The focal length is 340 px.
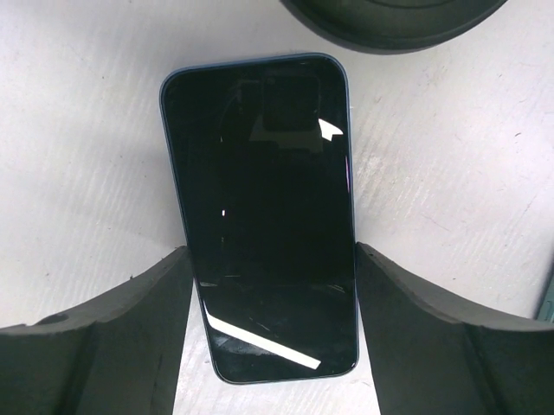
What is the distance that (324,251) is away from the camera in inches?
5.86

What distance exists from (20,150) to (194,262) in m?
0.084

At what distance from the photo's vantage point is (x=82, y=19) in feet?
0.409

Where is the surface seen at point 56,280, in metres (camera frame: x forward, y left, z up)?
(0.153, 0.101, -0.031)

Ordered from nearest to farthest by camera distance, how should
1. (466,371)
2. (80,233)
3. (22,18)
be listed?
(466,371), (22,18), (80,233)

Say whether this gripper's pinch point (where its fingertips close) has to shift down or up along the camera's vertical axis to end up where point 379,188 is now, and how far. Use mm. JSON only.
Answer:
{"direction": "up", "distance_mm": 28}

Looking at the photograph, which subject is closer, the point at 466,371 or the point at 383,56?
the point at 466,371

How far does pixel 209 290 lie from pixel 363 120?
100 mm

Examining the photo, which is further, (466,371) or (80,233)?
(80,233)

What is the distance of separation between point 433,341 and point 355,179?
8.7 cm

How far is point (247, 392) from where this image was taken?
0.583 ft

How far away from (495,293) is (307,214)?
110 mm

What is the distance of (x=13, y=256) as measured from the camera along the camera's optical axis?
14.8 cm

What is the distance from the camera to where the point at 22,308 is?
15.6 cm

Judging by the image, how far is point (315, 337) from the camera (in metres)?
0.161

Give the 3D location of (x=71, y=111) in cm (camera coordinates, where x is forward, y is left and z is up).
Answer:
(13.3, 8.2, 4.0)

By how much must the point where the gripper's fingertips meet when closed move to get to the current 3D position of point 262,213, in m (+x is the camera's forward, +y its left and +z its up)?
(-0.007, 0.005, 0.017)

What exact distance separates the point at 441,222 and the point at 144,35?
0.490 ft

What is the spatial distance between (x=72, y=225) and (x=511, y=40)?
201 millimetres

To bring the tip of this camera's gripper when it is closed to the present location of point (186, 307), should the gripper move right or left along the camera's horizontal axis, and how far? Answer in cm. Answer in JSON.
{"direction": "left", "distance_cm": 3.4}

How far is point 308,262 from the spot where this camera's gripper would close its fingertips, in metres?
0.016

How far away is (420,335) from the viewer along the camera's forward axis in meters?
0.080

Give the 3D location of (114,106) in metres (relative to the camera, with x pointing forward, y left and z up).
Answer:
(0.134, 0.065, 0.042)

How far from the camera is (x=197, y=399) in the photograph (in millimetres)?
177

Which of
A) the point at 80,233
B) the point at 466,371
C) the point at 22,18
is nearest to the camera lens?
the point at 466,371

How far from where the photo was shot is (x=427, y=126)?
0.145 metres
